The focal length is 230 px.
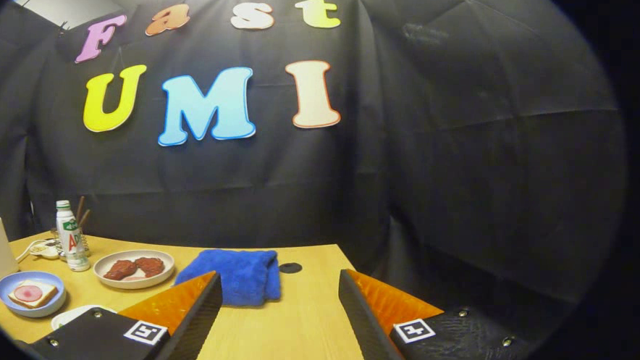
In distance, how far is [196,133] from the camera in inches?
21.90

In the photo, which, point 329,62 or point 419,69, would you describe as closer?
point 419,69

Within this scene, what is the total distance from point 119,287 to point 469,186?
735mm

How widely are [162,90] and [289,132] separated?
419mm

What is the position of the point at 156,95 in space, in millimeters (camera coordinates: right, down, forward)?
(-474, -291, 523)

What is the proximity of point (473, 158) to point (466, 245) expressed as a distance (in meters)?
0.216

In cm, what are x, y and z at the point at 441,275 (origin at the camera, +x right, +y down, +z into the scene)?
(32.2, 27.3, 48.2)

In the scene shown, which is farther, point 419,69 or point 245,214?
point 245,214

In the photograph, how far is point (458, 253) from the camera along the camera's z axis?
44.8 centimetres

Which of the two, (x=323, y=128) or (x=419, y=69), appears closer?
(x=419, y=69)

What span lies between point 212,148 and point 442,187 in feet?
1.948

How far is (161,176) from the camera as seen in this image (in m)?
0.546

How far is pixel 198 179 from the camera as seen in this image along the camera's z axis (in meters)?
0.569

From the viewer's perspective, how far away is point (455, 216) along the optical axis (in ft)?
1.521

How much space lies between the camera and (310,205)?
0.632m

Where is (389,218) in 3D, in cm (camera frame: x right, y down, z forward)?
(20.5, 12.7, 65.4)

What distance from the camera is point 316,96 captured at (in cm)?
60.7

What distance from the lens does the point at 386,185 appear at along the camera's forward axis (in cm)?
64.2

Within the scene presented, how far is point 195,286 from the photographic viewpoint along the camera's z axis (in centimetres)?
10.1

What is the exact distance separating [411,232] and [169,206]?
0.678m

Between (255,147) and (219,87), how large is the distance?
22.7 centimetres
